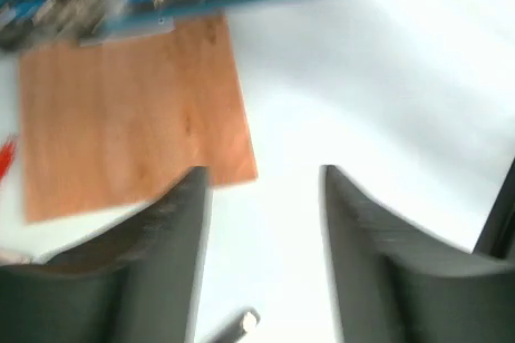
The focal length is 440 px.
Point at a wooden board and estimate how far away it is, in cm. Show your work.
Position in the image: (132, 111)
Edges: (21, 138), (241, 94)
Size in pixels = √((241 - 21)² + (138 - 94)²) = 224 px
True size ≈ 22.1 cm
Distance = focal length × true size / size in pixels = 440 × 22.1 / 224 = 43.4 cm
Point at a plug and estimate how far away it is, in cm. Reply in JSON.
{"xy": [5, 153], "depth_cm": 42.3}
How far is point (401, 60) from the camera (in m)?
0.486
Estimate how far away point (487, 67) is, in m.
0.492
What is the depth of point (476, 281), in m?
0.042
